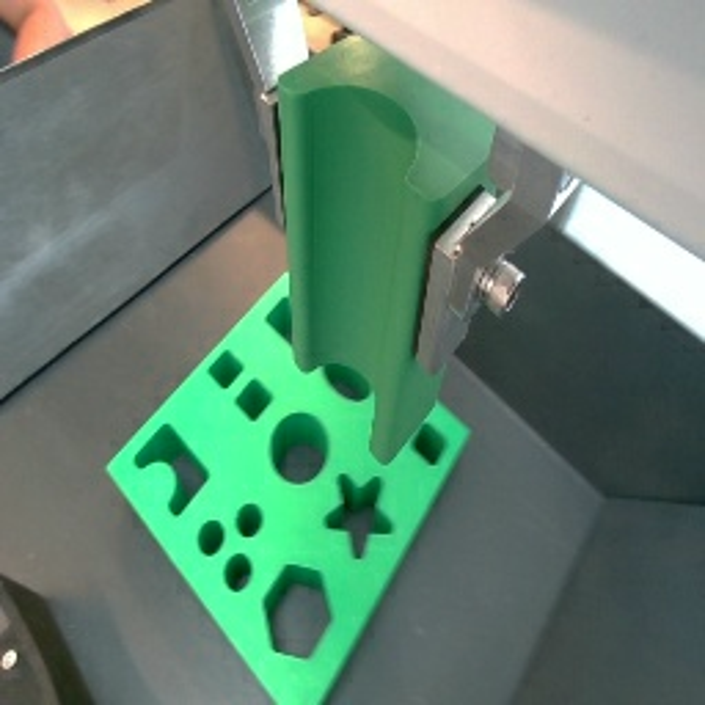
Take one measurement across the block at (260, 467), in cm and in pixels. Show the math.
True span ≈ 23.1 cm
Endpoints: (176, 392), (390, 582)
Apparent span = √((390 − 176)² + (582 − 392)²) = 286 px
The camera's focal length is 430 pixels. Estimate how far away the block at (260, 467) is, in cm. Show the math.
Depth = focal length × true span / apparent span = 430 × 23.1 / 286 = 34.7 cm
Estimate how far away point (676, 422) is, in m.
0.346
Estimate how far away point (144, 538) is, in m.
0.394
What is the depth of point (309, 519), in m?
0.356
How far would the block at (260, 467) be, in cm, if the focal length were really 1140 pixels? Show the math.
Depth = focal length × true span / apparent span = 1140 × 23.1 / 286 = 92.1 cm
